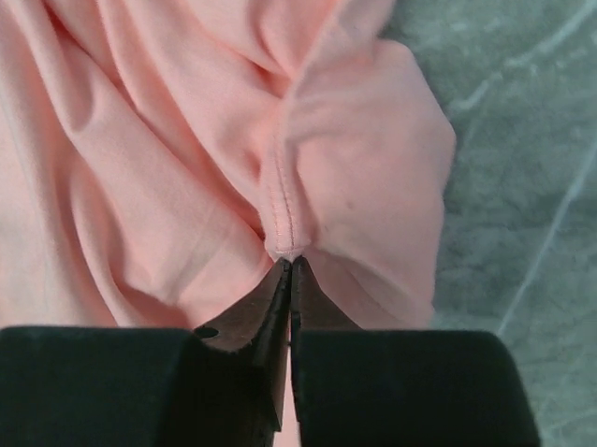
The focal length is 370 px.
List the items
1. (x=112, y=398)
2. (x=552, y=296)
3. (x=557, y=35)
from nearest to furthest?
1. (x=112, y=398)
2. (x=557, y=35)
3. (x=552, y=296)

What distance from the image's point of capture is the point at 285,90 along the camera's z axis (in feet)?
0.49

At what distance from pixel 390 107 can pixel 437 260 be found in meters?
0.07

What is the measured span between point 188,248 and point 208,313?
3.6 centimetres

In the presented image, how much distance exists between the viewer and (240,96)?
0.476ft

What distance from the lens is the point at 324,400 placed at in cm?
3.0

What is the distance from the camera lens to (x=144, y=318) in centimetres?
16.7

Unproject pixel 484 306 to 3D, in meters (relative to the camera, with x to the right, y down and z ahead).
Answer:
(0.083, 0.037, 0.162)

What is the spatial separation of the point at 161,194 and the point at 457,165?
12.2cm

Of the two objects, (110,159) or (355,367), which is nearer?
(355,367)

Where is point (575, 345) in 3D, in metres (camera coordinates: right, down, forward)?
(0.121, 0.053, 0.156)

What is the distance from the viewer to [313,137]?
14.3 centimetres

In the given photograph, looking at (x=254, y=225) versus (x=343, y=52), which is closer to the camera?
(x=343, y=52)

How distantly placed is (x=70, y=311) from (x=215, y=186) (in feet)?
0.28

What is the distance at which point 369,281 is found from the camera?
6.10 inches

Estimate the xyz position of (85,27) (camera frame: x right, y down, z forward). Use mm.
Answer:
(-87, -80, 149)

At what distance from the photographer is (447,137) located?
14.4cm

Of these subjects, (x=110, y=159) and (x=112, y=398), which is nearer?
(x=112, y=398)

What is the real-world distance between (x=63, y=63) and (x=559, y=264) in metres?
0.22

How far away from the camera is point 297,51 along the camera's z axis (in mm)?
140

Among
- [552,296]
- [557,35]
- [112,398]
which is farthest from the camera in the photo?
[552,296]

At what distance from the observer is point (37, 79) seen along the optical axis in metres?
0.15

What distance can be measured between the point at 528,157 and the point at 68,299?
0.20 metres
